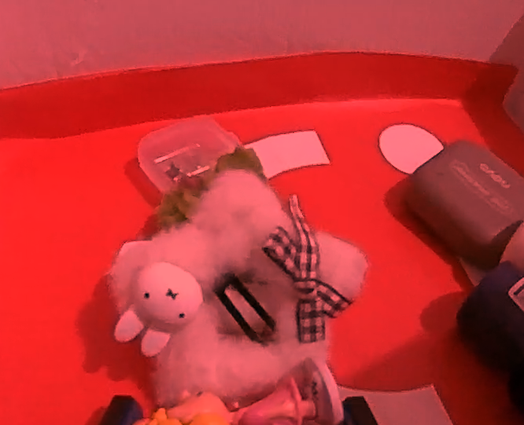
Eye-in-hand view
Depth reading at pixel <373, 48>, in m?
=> 0.208 m.
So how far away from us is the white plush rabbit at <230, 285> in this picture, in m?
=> 0.111 m.
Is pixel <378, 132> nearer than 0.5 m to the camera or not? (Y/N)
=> Y.
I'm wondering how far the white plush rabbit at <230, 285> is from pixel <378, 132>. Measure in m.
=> 0.130 m.
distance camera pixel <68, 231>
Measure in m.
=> 0.158 m.
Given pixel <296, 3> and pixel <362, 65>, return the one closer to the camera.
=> Pixel <296, 3>.
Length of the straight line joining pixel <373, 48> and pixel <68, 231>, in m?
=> 0.151 m.
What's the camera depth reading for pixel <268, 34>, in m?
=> 0.191 m.
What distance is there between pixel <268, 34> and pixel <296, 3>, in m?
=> 0.017 m.
